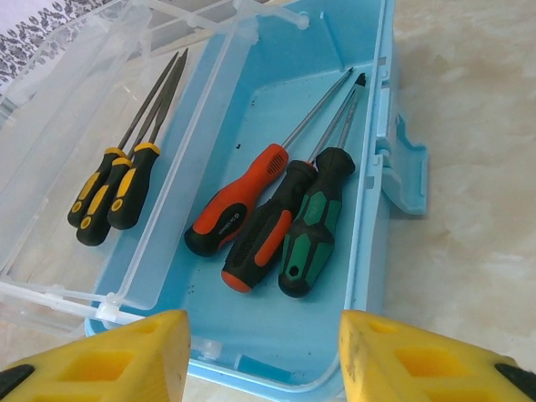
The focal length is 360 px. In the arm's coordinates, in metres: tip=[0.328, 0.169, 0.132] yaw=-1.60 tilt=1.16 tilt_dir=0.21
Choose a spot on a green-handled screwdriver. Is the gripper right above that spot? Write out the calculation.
Green-handled screwdriver: pixel (312, 226)
Where the gripper would land: (327, 364)
Gap right in the image ≈ -0.014 m
Gap up in the image ≈ 0.085 m
Image right, in the arm's axes = (cos(yaw), sin(yaw)) = (cos(-1.60), sin(-1.60)) = (-0.029, -1.000)
Image up, in the arm's axes = (-sin(yaw), cos(yaw)) = (1.000, -0.029)
Move = gap right * image right + gap up * image up = -0.014 * (-0.029, -1.000) + 0.085 * (1.000, -0.029) = (0.085, 0.012) m
New position = tip + move = (0.328, 0.169) + (0.085, 0.012) = (0.413, 0.181) m
Length of the move = sqrt(0.085^2 + 0.012^2) = 0.086 m
Lined up (within 0.02 m)? 0.086 >= 0.02, so no
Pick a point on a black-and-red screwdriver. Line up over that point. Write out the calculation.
Black-and-red screwdriver: pixel (267, 226)
Where the gripper would land: (327, 364)
Gap right in the image ≈ -0.044 m
Gap up in the image ≈ 0.093 m
Image right, in the arm's axes = (cos(yaw), sin(yaw)) = (cos(-1.60), sin(-1.60)) = (-0.029, -1.000)
Image up, in the arm's axes = (-sin(yaw), cos(yaw)) = (1.000, -0.029)
Move = gap right * image right + gap up * image up = -0.044 * (-0.029, -1.000) + 0.093 * (1.000, -0.029) = (0.094, 0.041) m
New position = tip + move = (0.328, 0.169) + (0.094, 0.041) = (0.422, 0.210) m
Length of the move = sqrt(0.094^2 + 0.041^2) = 0.103 m
Already lined up (within 0.02 m)? 0.103 >= 0.02, so no
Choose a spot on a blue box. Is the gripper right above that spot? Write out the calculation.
Blue box: pixel (385, 107)
Where the gripper would land: (327, 364)
Gap right in the image ≈ 0.044 m
Gap up in the image ≈ 0.113 m
Image right, in the arm's axes = (cos(yaw), sin(yaw)) = (cos(-1.60), sin(-1.60)) = (-0.029, -1.000)
Image up, in the arm's axes = (-sin(yaw), cos(yaw)) = (1.000, -0.029)
Move = gap right * image right + gap up * image up = 0.044 * (-0.029, -1.000) + 0.113 * (1.000, -0.029) = (0.112, -0.047) m
New position = tip + move = (0.328, 0.169) + (0.112, -0.047) = (0.440, 0.122) m
Length of the move = sqrt(0.112^2 + (-0.047)^2) = 0.121 m
Lined up (within 0.02 m)? 0.121 >= 0.02, so no
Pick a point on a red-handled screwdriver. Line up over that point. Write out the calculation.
Red-handled screwdriver: pixel (236, 203)
Where the gripper would land: (327, 364)
Gap right in the image ≈ -0.070 m
Gap up in the image ≈ 0.121 m
Image right, in the arm's axes = (cos(yaw), sin(yaw)) = (cos(-1.60), sin(-1.60)) = (-0.029, -1.000)
Image up, in the arm's axes = (-sin(yaw), cos(yaw)) = (1.000, -0.029)
Move = gap right * image right + gap up * image up = -0.070 * (-0.029, -1.000) + 0.121 * (1.000, -0.029) = (0.123, 0.066) m
New position = tip + move = (0.328, 0.169) + (0.123, 0.066) = (0.451, 0.235) m
Length of the move = sqrt(0.123^2 + 0.066^2) = 0.140 m
Already lined up (within 0.02 m)? 0.140 >= 0.02, so no
